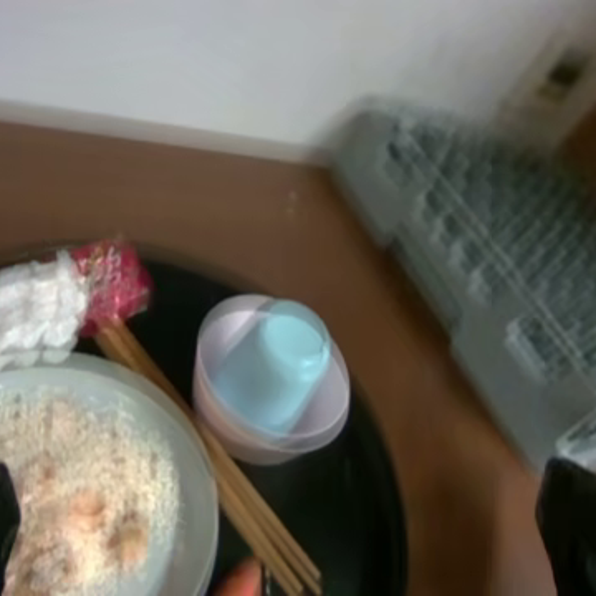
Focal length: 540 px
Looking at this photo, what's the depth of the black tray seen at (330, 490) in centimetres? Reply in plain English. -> In this image, the depth of the black tray is roughly 40.4 centimetres.
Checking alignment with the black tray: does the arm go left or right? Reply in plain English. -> The side of the gripper that the black tray is on is the right.
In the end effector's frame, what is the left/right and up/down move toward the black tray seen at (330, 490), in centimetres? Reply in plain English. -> To center the black tray seen at (330, 490) on the tool axis, the gripper moves 3.7 centimetres to the right and 23.5 centimetres down.
